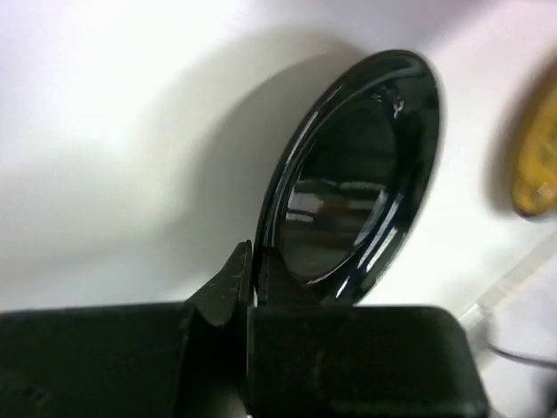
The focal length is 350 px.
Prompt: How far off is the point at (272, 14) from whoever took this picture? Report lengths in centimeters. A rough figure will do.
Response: 15 cm

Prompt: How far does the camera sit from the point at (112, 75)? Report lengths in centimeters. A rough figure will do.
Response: 13 cm

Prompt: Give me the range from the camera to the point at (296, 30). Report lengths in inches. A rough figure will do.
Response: 6 in

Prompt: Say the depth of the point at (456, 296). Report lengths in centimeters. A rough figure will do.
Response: 33 cm

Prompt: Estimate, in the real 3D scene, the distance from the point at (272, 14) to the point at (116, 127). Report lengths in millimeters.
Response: 82 mm

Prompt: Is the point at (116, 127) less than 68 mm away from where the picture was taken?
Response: nope

